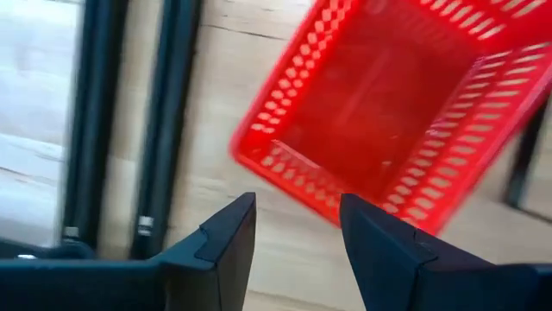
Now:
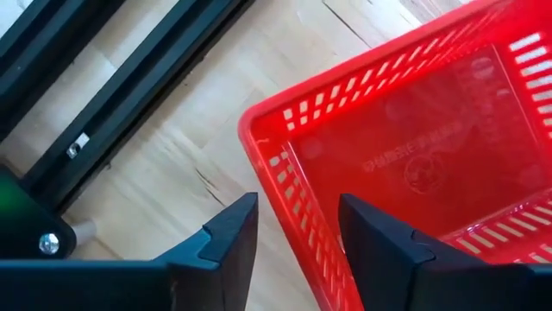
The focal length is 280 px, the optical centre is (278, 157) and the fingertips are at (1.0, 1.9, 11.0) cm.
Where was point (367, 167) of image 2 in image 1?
[339, 122]
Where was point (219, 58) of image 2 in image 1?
[197, 113]
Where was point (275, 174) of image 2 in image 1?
[270, 168]
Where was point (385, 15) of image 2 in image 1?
[286, 11]
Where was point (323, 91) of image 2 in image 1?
[273, 89]
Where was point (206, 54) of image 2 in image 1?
[186, 115]
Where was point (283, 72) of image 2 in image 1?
[242, 94]
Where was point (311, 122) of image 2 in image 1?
[285, 112]
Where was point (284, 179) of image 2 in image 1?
[282, 167]
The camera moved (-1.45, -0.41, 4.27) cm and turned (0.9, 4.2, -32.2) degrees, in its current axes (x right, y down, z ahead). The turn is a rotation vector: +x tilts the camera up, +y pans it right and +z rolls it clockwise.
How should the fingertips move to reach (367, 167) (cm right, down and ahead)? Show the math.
Same point in image 1: (339, 122)
Lens distortion: small
Without the rotation = (339, 122) rotated by (-0.9, -4.2, 32.2) degrees = (327, 158)
Shift in x = 327 - 367 = -40 px
Pixels from centre = 327 - 278 = 49 px
Depth = (focal length · move right - pixels from centre · move ahead) / shift = (280 · (-1.45) - 49 · 4.27) / (-40) = (-406 - 209.23) / (-40) = -615.23 / (-40) = 15.4 cm
Right of the camera = (x - centre x) · depth / focal length = (367 - 278) · 15.4 / 280 = 4.9 cm
Down from the camera = (y - centre y) · depth / focal length = (167 - 157) · 15.4 / 280 = 0.6 cm
From the fingertips = (right, down, depth) - fingertips = (4.9, 0.6, 15.4) - (1.0, 1.9, 11.0) = (3.9, -1.3, 4.4) cm
Between the fingers? no
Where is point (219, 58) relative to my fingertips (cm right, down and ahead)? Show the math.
Same point in image 1: (197, 113)
Lens distortion: small, but there's too little parallax to triangulate reliably
Depth by eye ≈ 15.1 cm
Right of the camera = (x - centre x) · depth / focal length = (219 - 278) · 15.1 / 280 = -3.2 cm
Down from the camera = (y - centre y) · depth / focal length = (58 - 157) · 15.1 / 280 = -5.3 cm
From the fingertips = (right, down, depth) - fingertips = (-3.2, -5.3, 15.1) - (1.0, 1.9, 11.0) = (-4.2, -7.2, 4.1) cm
Between the fingers? no
